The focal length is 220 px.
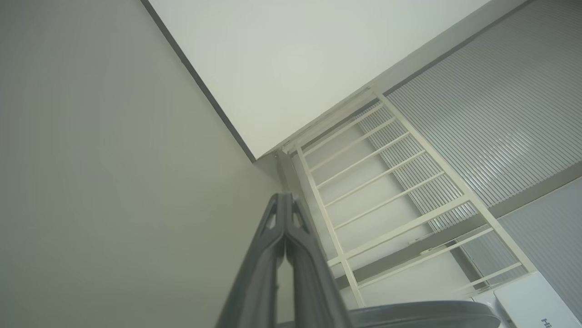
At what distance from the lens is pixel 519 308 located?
1.101ft

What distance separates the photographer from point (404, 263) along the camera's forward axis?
102.7 cm

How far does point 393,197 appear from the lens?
111.1 cm

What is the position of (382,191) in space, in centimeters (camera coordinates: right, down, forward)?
(47.9, 16.3, 116.3)

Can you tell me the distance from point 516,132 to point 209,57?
5.163ft

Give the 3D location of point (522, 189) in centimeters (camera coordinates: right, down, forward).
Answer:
(105.2, 13.1, 96.3)

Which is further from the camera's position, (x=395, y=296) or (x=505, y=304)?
(x=395, y=296)

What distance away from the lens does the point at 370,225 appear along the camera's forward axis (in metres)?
1.118

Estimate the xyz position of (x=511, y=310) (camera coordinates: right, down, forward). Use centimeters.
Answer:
(35.9, 24.5, 33.8)

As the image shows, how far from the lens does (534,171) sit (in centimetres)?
95.8

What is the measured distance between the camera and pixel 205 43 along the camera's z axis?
1.146 m

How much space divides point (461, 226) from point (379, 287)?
469 millimetres

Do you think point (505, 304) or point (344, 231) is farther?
point (344, 231)

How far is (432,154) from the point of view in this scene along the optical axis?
106.7 centimetres

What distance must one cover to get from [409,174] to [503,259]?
50.7cm

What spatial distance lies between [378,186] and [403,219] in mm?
199

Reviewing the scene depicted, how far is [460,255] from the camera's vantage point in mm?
956

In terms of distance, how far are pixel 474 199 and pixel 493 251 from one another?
8.96 inches

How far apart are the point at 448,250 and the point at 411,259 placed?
16.1cm

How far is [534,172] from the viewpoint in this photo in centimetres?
95.8
